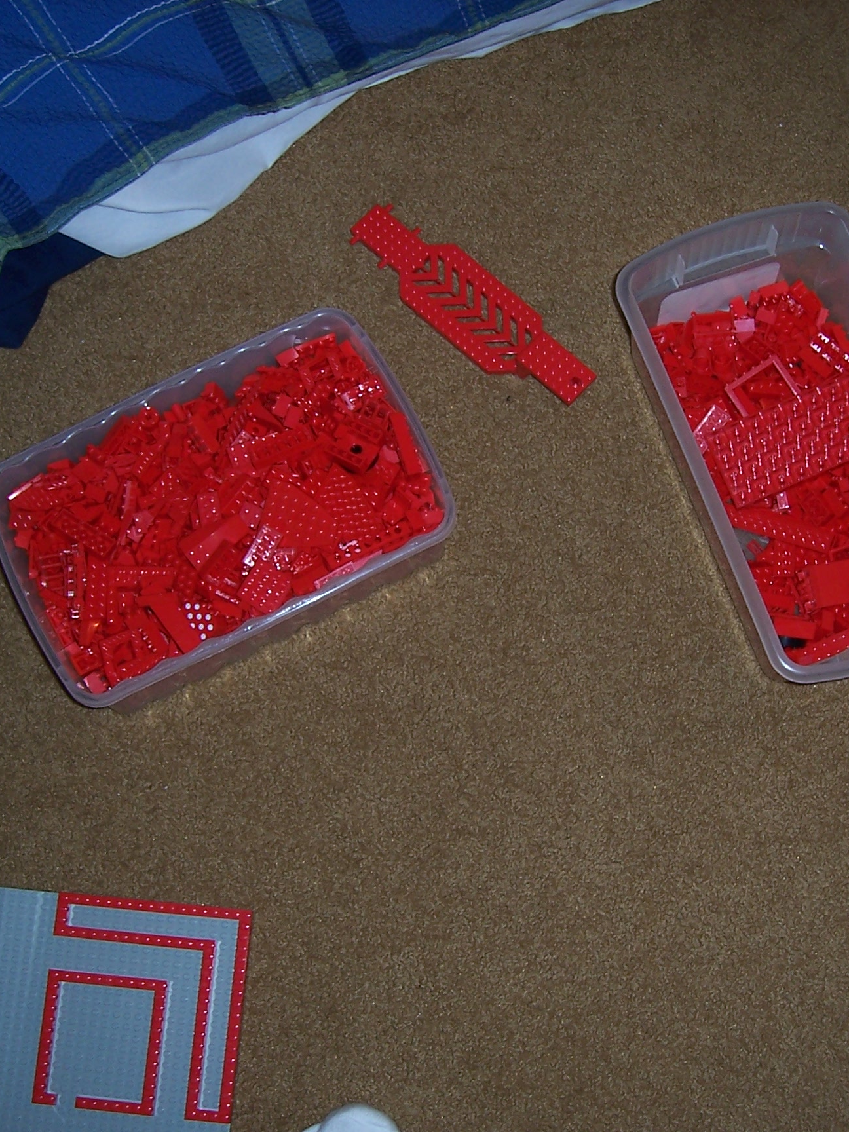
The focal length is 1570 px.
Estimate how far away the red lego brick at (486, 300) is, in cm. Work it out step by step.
Edges: (365, 217), (575, 397)
Physical size ≈ 22.3 cm
Apparent size = √((575 - 365)² + (397 - 217)²) = 277 px
Depth = focal length × physical size / apparent size = 1570 × 22.3 / 277 = 126.4 cm
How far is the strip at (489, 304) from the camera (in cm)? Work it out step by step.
Edges: (362, 218), (577, 397)
Physical size ≈ 22.4 cm
Apparent size = √((577 - 362)² + (397 - 218)²) = 280 px
Depth = focal length × physical size / apparent size = 1570 × 22.4 / 280 = 125.6 cm
